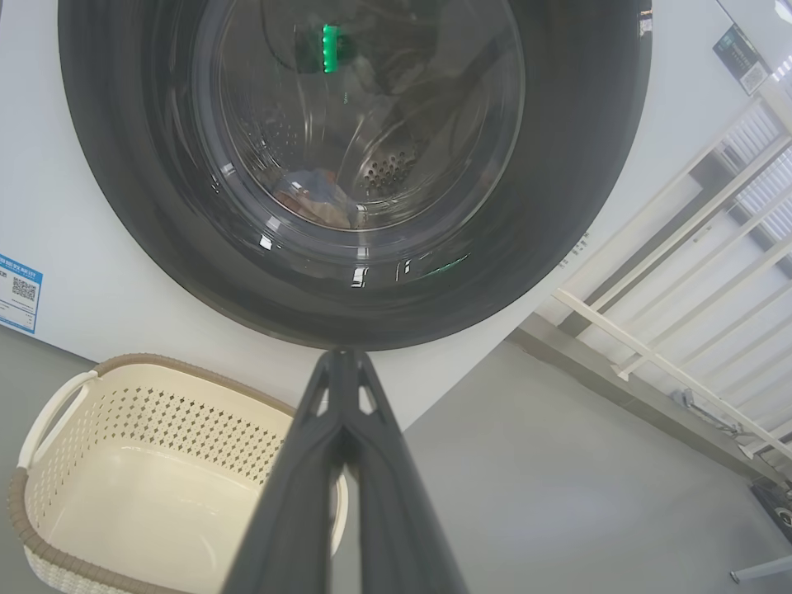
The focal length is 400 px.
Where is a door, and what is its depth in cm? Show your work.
Pixel: (157, 207)
Edge pixels: (94, 175), (619, 175)
Size in the image = 619 − 94 = 525 px
Physical size ≈ 47.6 cm
Distance from the camera = focal length × physical size / size in the image = 400 × 47.6 / 525 = 36.3 cm
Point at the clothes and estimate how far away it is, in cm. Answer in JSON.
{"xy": [314, 198], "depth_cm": 41.7}
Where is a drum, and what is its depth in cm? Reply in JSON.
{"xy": [388, 168], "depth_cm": 39.7}
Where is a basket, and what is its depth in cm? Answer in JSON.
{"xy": [157, 364], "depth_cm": 46.6}
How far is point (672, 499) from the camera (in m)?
1.356
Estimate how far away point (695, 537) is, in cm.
124.9
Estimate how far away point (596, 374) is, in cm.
166.3
